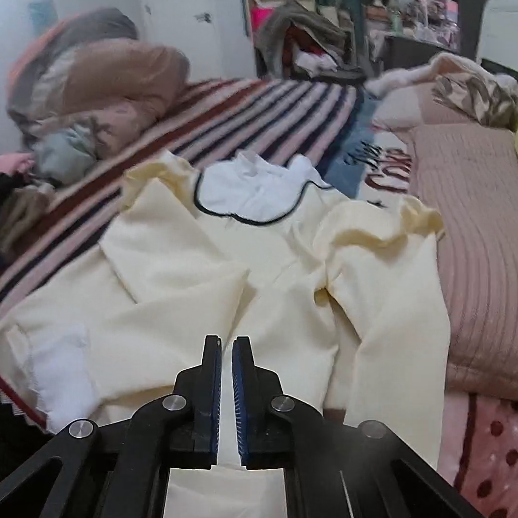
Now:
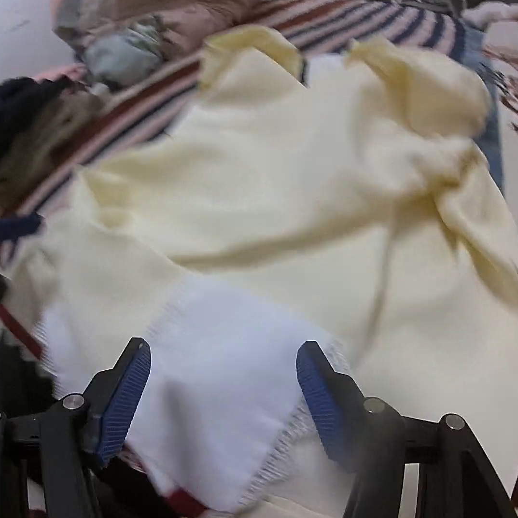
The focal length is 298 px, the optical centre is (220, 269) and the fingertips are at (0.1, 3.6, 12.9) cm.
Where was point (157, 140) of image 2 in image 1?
[91, 242]
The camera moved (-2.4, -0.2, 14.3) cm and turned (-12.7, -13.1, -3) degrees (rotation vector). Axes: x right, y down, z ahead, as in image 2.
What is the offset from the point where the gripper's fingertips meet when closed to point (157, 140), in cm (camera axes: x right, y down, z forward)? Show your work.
Same point in image 1: (91, 242)
Lens distortion: too large to triangulate
Depth by eye ≈ 30.9 cm
Right of the camera ≈ -7.2 cm
Down from the camera ≈ -14.6 cm
Offset = (right, down, depth) - fingertips = (-7.2, -14.6, 30.9) - (0.1, 3.6, 12.9) = (-7.3, -18.2, 18.0) cm
Between the fingers? no
